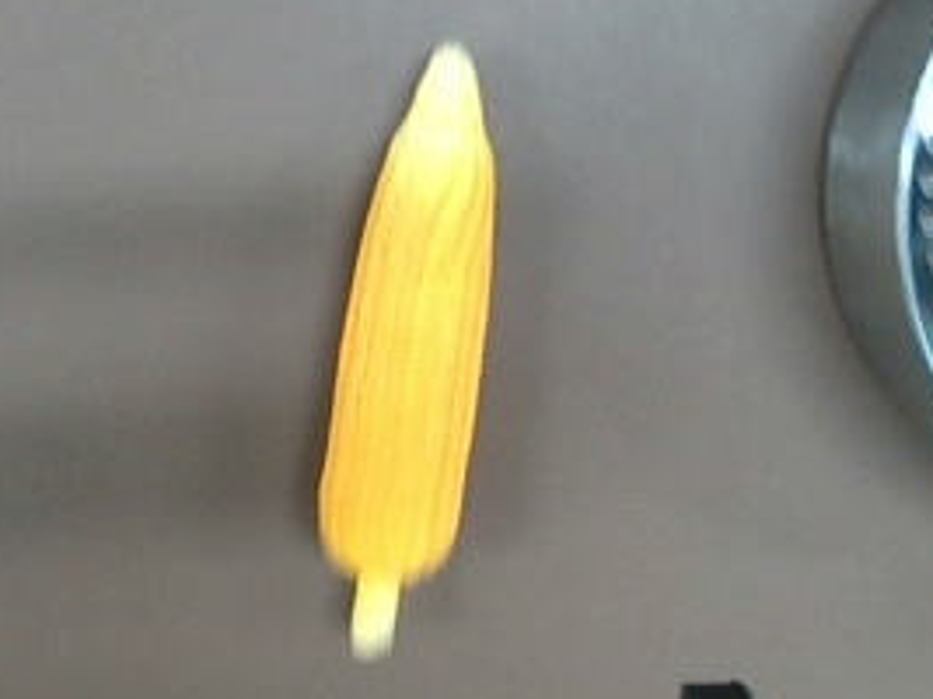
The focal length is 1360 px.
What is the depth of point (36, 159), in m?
0.482
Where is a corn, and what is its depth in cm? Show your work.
Position in the image: (410, 365)
Edges: (371, 660), (451, 46)
Span in the image = sqrt((451 - 371)^2 + (660 - 46)^2) = 619 px
Real span ≈ 21.5 cm
Depth = focal length * real span / span in the image = 1360 * 21.5 / 619 = 47.2 cm
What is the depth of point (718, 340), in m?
0.483
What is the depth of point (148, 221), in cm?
48.4
